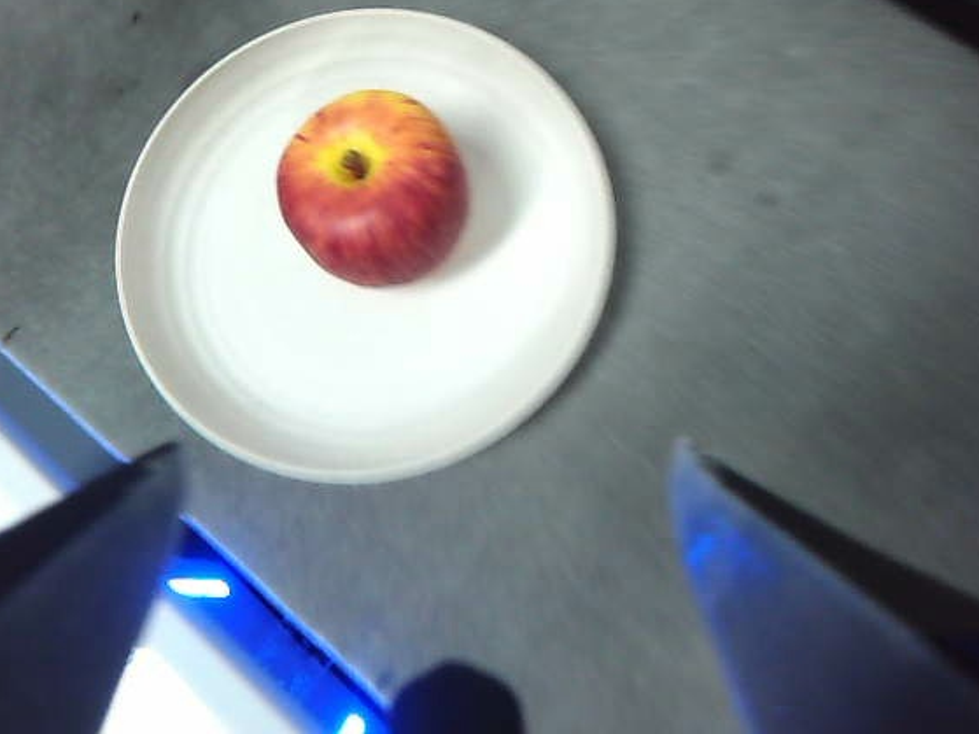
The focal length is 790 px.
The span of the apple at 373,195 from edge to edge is 2.6 in.
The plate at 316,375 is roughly 8.1 in across.
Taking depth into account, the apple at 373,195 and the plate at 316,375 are 3.8 in apart.
